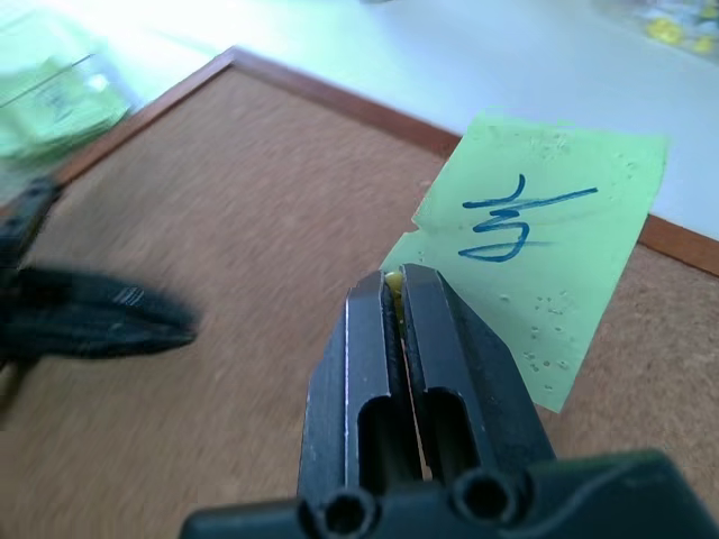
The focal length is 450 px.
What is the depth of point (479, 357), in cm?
7.0
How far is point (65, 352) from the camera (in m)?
0.19
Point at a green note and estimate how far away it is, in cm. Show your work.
Position in the image: (530, 218)
Edges: (427, 195), (618, 279)
Apparent span = √((618 − 427)² + (279 − 195)²) = 209 px
Actual span ≈ 5.7 cm
Depth = focal length × actual span / apparent span = 450 × 5.7 / 209 = 12.3 cm
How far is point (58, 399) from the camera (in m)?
0.20
